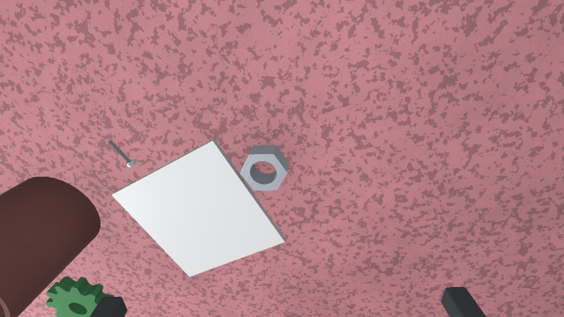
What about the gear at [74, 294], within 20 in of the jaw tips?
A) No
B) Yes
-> B
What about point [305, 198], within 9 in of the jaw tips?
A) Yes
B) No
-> A
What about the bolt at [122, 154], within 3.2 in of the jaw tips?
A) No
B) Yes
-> A
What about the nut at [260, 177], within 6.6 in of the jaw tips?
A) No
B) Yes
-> B
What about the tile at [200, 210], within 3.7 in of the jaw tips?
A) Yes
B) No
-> B
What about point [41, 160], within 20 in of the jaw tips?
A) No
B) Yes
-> B
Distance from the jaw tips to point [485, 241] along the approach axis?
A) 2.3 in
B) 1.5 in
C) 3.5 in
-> C
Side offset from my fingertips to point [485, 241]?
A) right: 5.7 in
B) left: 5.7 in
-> A
